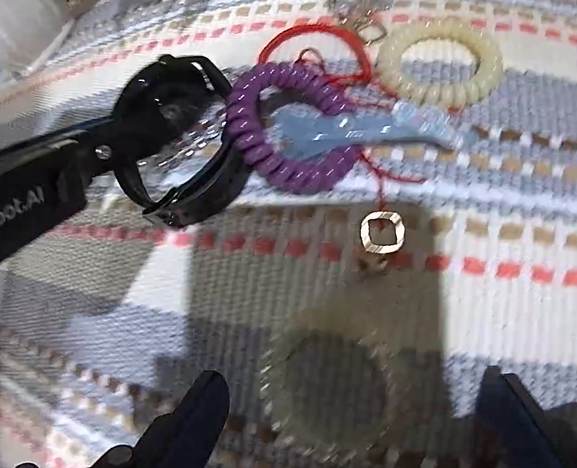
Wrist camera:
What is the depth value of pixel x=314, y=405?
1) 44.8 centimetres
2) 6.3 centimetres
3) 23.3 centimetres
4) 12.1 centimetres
4)
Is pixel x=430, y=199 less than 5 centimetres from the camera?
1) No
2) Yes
1)
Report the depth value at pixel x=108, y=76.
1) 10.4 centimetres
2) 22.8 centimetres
2)
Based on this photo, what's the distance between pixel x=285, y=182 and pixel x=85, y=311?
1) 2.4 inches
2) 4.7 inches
2)
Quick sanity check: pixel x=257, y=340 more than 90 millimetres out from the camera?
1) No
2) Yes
2)
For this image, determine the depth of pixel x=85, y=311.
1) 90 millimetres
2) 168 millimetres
2)
